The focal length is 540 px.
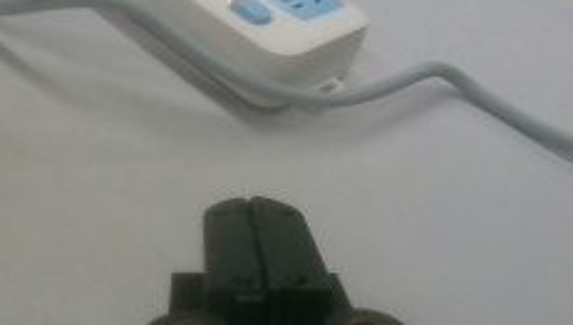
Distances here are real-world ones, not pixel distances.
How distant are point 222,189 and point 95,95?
0.074 m

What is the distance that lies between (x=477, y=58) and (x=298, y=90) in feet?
0.433

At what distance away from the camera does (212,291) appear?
3.11 inches

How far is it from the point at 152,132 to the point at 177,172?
24 mm

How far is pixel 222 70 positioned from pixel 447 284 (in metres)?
0.120

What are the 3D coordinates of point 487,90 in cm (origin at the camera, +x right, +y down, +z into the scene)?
(9.9, -3.5, 29.5)

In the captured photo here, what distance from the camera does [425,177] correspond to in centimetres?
23.8

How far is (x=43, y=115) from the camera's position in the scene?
214mm

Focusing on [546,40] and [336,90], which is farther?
[546,40]

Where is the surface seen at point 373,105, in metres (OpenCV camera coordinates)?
(0.039, -0.026, 0.266)

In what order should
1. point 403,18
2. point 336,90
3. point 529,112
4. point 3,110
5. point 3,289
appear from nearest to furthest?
point 3,289 < point 3,110 < point 336,90 < point 529,112 < point 403,18

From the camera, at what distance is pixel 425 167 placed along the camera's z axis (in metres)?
0.243

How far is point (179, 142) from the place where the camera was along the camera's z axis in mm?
221

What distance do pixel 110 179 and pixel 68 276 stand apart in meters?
0.045

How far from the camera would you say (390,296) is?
0.192 meters

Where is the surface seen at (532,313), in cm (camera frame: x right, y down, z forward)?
(8.5, 5.4, 20.2)

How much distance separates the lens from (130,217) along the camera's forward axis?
0.189 meters

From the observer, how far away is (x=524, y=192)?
0.246 meters

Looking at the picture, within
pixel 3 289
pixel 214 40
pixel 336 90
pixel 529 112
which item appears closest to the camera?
pixel 3 289

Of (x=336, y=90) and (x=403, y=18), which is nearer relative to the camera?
(x=336, y=90)

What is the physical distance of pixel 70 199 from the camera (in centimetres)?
18.8

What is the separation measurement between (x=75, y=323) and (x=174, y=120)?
102mm

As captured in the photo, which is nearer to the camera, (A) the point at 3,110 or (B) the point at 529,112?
(A) the point at 3,110
